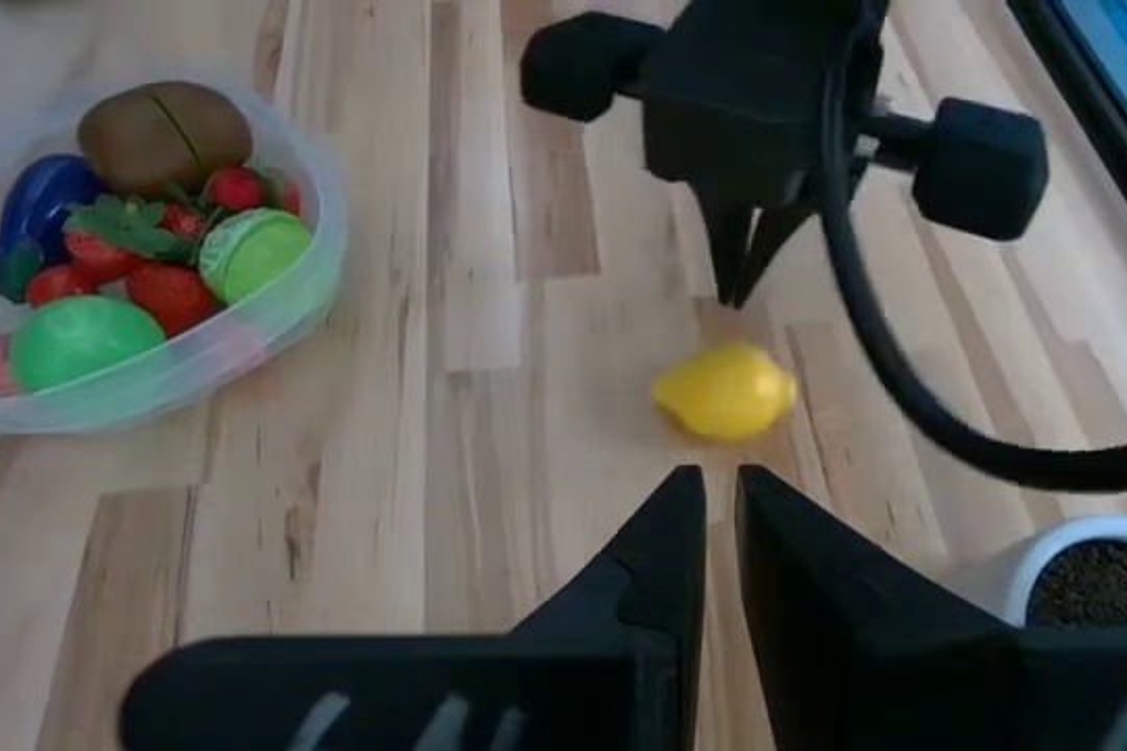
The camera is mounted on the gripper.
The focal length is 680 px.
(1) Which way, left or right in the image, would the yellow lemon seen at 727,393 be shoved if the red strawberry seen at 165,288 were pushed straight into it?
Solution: right
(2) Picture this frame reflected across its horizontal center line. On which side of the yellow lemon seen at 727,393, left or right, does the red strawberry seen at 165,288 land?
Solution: left
